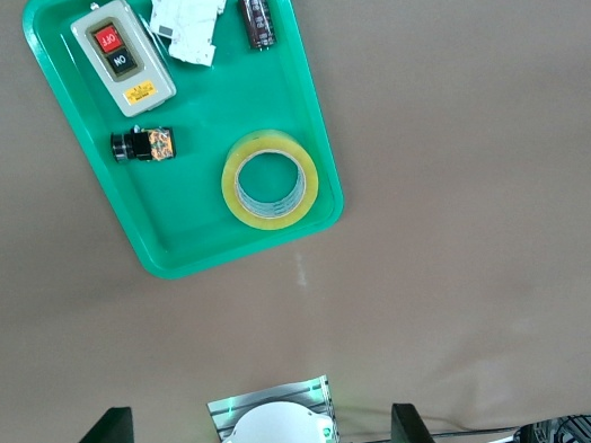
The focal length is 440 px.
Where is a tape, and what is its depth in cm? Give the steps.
Location: (267, 215)
Edge pixels: (270, 130), (270, 229)
Size in the image = 229 - 130 = 99 px
Actual size ≈ 11.5 cm
Distance from the camera = focal length × actual size / size in the image = 440 × 11.5 / 99 = 51.1 cm
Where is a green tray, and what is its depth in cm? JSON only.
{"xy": [182, 229], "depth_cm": 55.4}
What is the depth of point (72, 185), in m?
0.513
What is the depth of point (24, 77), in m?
0.461
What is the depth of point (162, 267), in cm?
54.1
